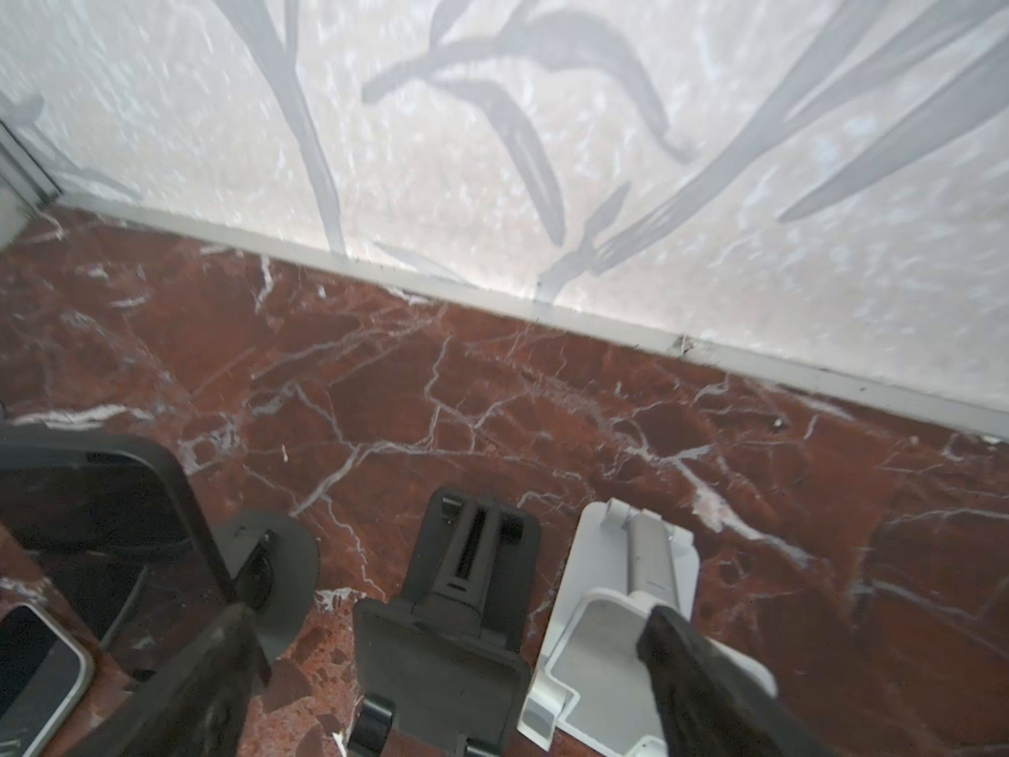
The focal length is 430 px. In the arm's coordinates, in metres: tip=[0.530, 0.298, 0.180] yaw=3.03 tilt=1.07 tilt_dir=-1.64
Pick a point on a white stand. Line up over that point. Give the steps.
White stand: pixel (591, 557)
Where the gripper would land: (455, 650)
Gap right in the picture ≈ 0.074 m
Gap up in the picture ≈ 0.049 m
Picture right, in the arm's axes = (cos(yaw), sin(yaw)) = (cos(3.03), sin(3.03)) = (-0.994, 0.111)
Picture up, in the arm's axes = (-sin(yaw), cos(yaw)) = (-0.111, -0.994)
Move = gap right · picture right + gap up · picture up = 0.074 · (-0.994, 0.111) + 0.049 · (-0.111, -0.994) = (-0.079, -0.040) m
Target = tip + move = (0.530, 0.298) + (-0.079, -0.040) = (0.451, 0.258) m
Distance to move = √((-0.079)² + (-0.040)²) = 0.089 m
Lined up already (within 0.02 m)? 0.089 ≥ 0.02, so no
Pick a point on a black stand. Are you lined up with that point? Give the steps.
Black stand: pixel (444, 623)
Where the gripper would land: (455, 650)
Gap right in the picture ≈ -0.005 m
Gap up in the picture ≈ 0.009 m
Picture right, in the arm's axes = (cos(yaw), sin(yaw)) = (cos(3.03), sin(3.03)) = (-0.994, 0.111)
Picture up, in the arm's axes = (-sin(yaw), cos(yaw)) = (-0.111, -0.994)
Move = gap right · picture right + gap up · picture up = -0.005 · (-0.994, 0.111) + 0.009 · (-0.111, -0.994) = (0.004, -0.010) m
Target = tip + move = (0.530, 0.298) + (0.004, -0.010) = (0.534, 0.288) m
Distance to move = √(0.004² + (-0.010)²) = 0.011 m
Lined up (within 0.02 m)? 0.011 < 0.02, so yes
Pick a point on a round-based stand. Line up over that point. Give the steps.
Round-based stand: pixel (274, 557)
Where the gripper would land: (455, 650)
Gap right in the picture ≈ -0.116 m
Gap up in the picture ≈ 0.055 m
Picture right, in the arm's axes = (cos(yaw), sin(yaw)) = (cos(3.03), sin(3.03)) = (-0.994, 0.111)
Picture up, in the arm's axes = (-sin(yaw), cos(yaw)) = (-0.111, -0.994)
Move = gap right · picture right + gap up · picture up = -0.116 · (-0.994, 0.111) + 0.055 · (-0.111, -0.994) = (0.109, -0.068) m
Target = tip + move = (0.530, 0.298) + (0.109, -0.068) = (0.639, 0.230) m
Distance to move = √(0.109² + (-0.068)²) = 0.128 m
Lined up already (within 0.02 m)? 0.128 ≥ 0.02, so no
